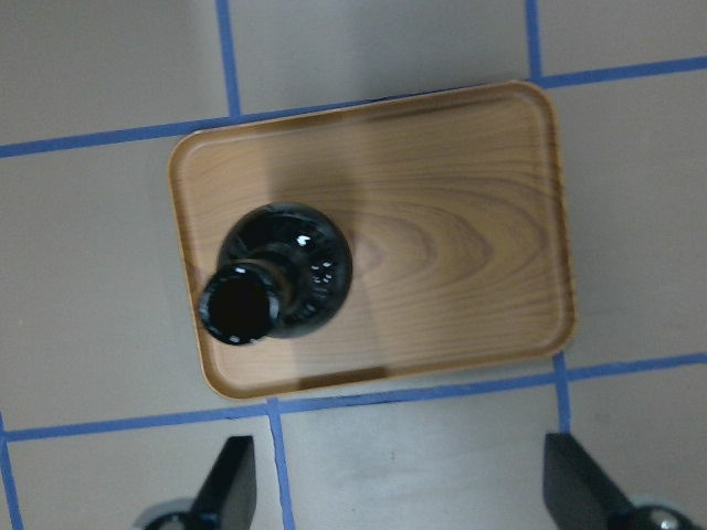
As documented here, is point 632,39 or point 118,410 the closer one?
point 632,39

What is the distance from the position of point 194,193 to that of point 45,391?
215mm

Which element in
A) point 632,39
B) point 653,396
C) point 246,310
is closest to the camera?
point 246,310

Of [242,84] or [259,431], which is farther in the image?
[259,431]

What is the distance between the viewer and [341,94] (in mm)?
410

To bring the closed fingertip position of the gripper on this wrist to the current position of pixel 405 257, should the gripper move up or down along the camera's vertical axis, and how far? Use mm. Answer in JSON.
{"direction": "up", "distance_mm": 64}

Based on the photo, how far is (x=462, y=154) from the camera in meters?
0.411

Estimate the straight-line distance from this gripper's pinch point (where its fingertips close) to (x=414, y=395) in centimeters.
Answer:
28.0

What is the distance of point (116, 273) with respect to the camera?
16.75 inches

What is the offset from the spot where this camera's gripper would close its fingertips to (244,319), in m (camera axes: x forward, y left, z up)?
(0.078, 0.065, 0.033)

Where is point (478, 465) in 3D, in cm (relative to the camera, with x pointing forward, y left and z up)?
(43.8, -10.3, -17.3)

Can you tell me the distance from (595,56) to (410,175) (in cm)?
17.4

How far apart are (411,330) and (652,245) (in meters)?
0.210

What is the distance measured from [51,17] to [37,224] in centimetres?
16.8

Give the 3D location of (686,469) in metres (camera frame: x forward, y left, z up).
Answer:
(0.437, -0.282, -0.177)

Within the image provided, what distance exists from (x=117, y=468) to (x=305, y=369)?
7.36 inches

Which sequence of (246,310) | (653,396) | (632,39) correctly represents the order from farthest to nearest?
1. (653,396)
2. (632,39)
3. (246,310)

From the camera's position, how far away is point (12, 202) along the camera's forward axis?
0.421 metres

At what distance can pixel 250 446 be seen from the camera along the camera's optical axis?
0.146 m

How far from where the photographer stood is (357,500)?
0.442m

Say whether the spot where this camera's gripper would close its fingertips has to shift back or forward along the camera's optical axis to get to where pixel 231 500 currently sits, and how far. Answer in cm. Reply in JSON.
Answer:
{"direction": "back", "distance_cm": 3.8}

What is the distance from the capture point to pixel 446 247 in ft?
1.371

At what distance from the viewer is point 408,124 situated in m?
0.409

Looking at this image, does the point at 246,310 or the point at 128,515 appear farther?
the point at 128,515

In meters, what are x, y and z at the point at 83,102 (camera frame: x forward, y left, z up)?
(0.413, 0.223, 0.131)

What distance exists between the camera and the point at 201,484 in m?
0.442

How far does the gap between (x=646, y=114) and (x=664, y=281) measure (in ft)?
0.449
